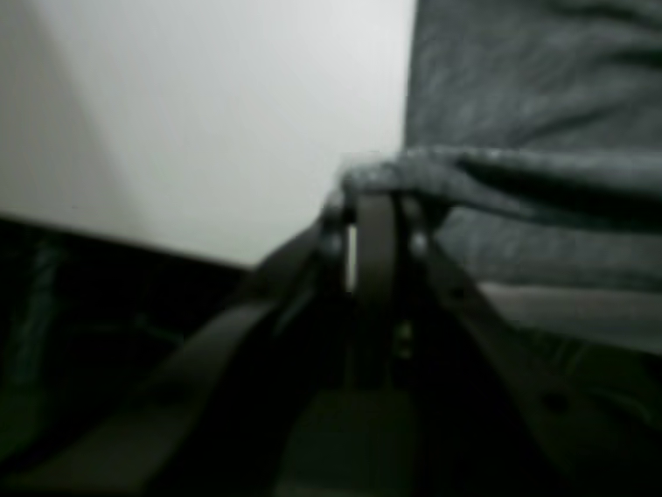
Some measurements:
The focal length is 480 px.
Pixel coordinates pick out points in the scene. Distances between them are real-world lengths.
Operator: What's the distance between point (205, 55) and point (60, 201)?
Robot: roughly 90 mm
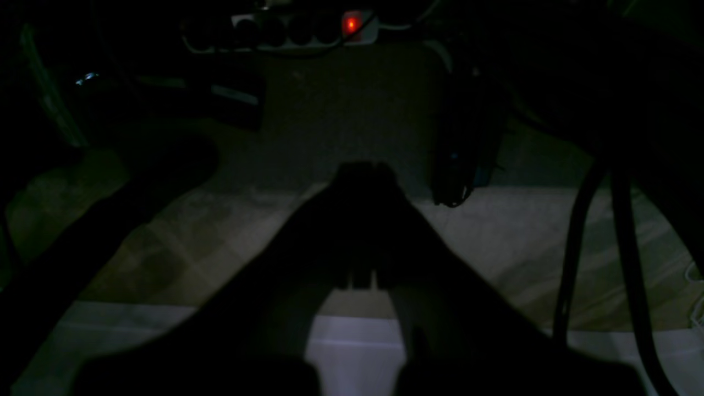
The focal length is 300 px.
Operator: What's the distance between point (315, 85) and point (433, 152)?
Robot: roughly 233 mm
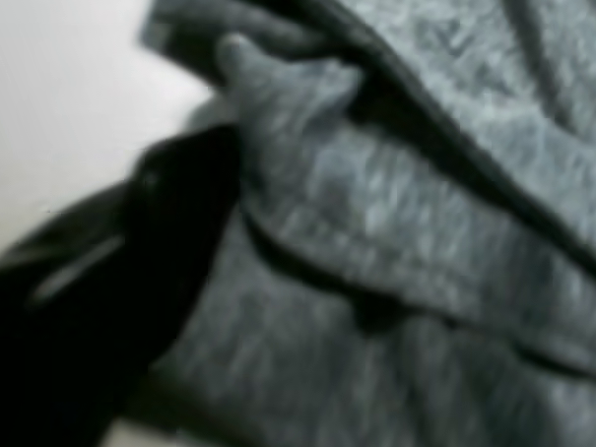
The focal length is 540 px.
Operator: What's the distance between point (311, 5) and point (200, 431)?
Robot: roughly 87 mm
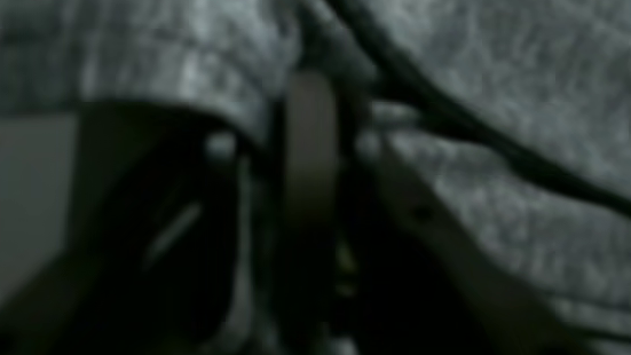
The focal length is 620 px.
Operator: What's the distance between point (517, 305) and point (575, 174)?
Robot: roughly 93 mm
